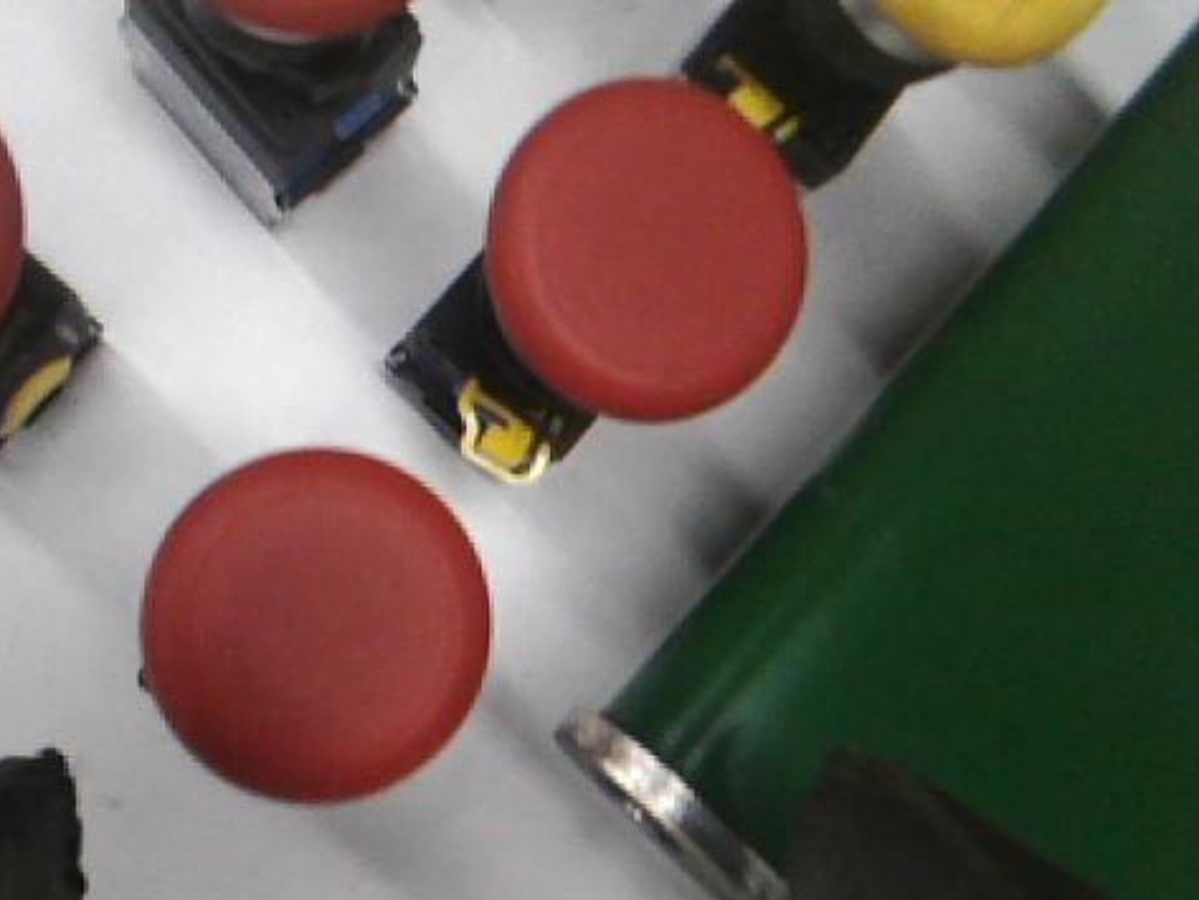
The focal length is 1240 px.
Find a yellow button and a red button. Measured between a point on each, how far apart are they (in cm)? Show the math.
Yellow button: at (961, 39), depth: about 15.1 cm
Red button: at (647, 239), depth: about 14.1 cm
Offset across the image: about 4.7 cm
Depth offset = 15.1 - 14.1 = 1.0 cm
Distance = sqrt(offset across the image^2 + depth offset^2) = sqrt(4.7^2 + 1.0^2) = 4.8 cm
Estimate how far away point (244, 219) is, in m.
0.208
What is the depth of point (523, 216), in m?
0.139
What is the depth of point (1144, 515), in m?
0.162
